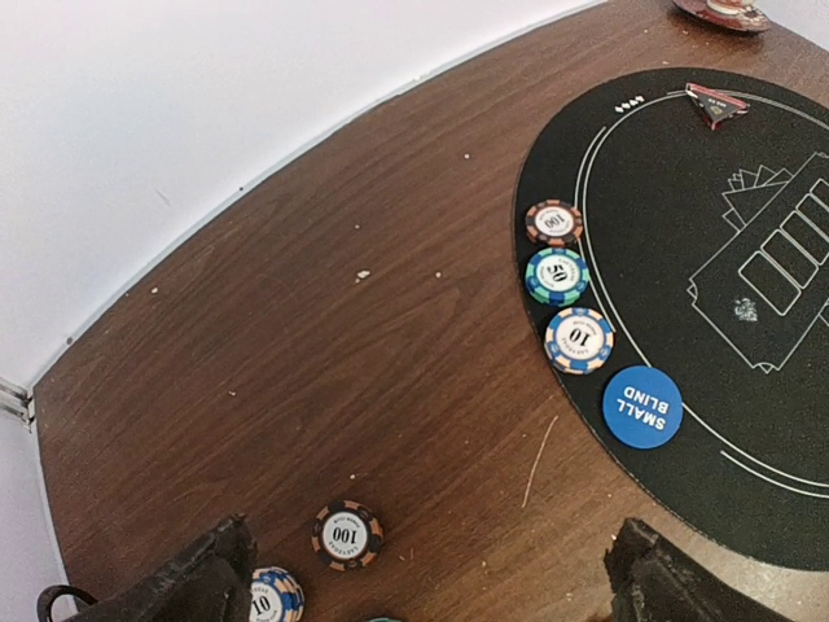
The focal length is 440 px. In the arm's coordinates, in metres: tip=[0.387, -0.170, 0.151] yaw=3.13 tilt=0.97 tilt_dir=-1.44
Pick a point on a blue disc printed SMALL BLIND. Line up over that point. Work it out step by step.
Blue disc printed SMALL BLIND: at (644, 408)
Where the gripper would land: (481, 553)
Error right in the image ≈ 0.096 m
Error up in the image ≈ 0.072 m
Image right, in the arm's axes = (cos(yaw), sin(yaw)) = (cos(3.13), sin(3.13)) = (-1.000, 0.012)
Image up, in the arm's axes = (-sin(yaw), cos(yaw)) = (-0.012, -1.000)
Move = error right * image right + error up * image up = 0.096 * (-1.000, 0.012) + 0.072 * (-0.012, -1.000) = (-0.097, -0.071) m
Target = tip + move = (0.387, -0.170) + (-0.097, -0.071) = (0.290, -0.241) m
Distance to move = sqrt((-0.097)^2 + (-0.071)^2) = 0.120 m
Lined up already (within 0.02 m)? 0.120 >= 0.02, so no
